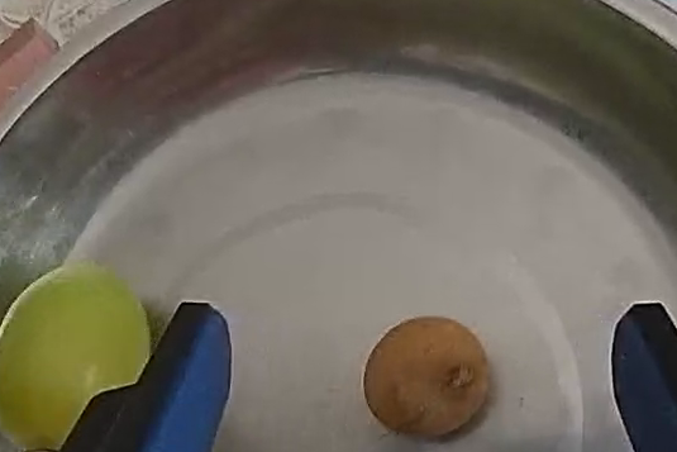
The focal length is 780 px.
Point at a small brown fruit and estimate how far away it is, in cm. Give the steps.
Position in the image: (429, 366)
Opposite edges: (363, 377), (489, 377)
Size in pixels = 489 - 363 = 126 px
True size ≈ 2.6 cm
Distance = focal length * true size / size in pixels = 780 * 2.6 / 126 = 16.1 cm
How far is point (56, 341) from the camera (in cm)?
16.5
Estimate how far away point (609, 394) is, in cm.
16.5
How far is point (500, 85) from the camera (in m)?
0.198
